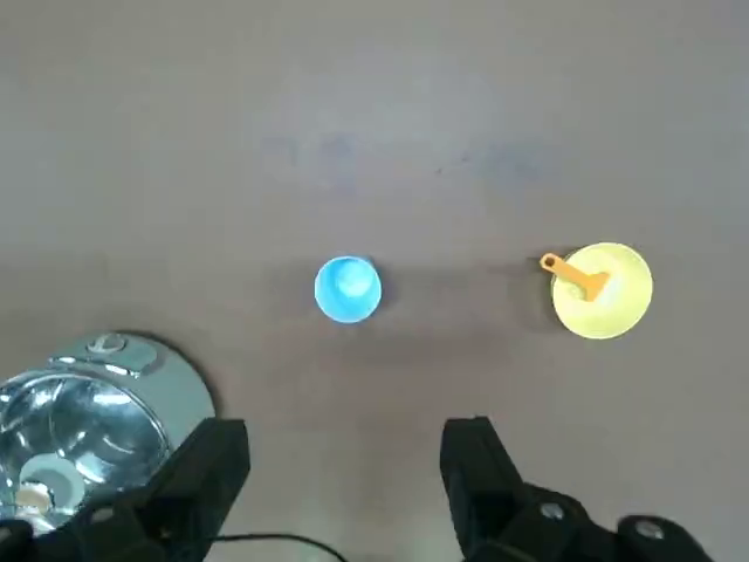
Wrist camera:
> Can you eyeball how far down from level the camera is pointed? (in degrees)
Approx. 79 degrees.
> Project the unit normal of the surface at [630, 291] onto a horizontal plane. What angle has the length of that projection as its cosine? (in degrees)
Approx. 26 degrees.
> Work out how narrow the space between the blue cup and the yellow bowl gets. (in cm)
Approx. 20.7 centimeters.
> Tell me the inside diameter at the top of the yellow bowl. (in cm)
Approx. 10.9 centimeters.
